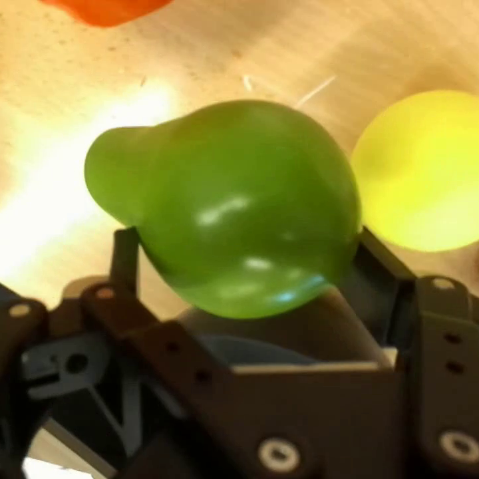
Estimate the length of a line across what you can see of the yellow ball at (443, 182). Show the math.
Real size ≈ 5.8 cm
Endpoints: (425, 92), (457, 246)
Size in the image = √((457 − 425)² + (246 − 92)²) = 157 px
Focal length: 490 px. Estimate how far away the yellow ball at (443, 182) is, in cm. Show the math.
Distance from the camera = focal length × real size ÷ size in the image = 490 × 5.8 ÷ 157 = 18.1 cm
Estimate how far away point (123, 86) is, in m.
0.244
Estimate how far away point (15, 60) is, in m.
0.259
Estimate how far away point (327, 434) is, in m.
0.080
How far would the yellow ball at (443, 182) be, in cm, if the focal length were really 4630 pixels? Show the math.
Distance from the camera = focal length × real size ÷ size in the image = 4630 × 5.8 ÷ 157 = 171.0 cm
